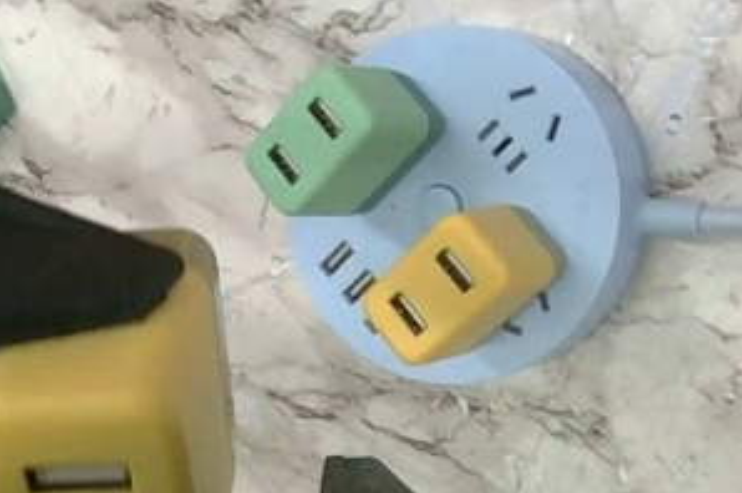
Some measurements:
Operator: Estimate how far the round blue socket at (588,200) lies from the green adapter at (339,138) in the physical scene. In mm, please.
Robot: Around 72 millimetres, point to point.
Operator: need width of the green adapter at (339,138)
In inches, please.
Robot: I'd say 2 inches.
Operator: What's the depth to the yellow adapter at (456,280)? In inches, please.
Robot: Roughly 11 inches from the viewpoint.
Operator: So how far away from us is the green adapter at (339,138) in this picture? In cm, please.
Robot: The green adapter at (339,138) sits about 29 centimetres away.
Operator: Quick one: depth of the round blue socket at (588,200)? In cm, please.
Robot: Estimated at 30 centimetres.
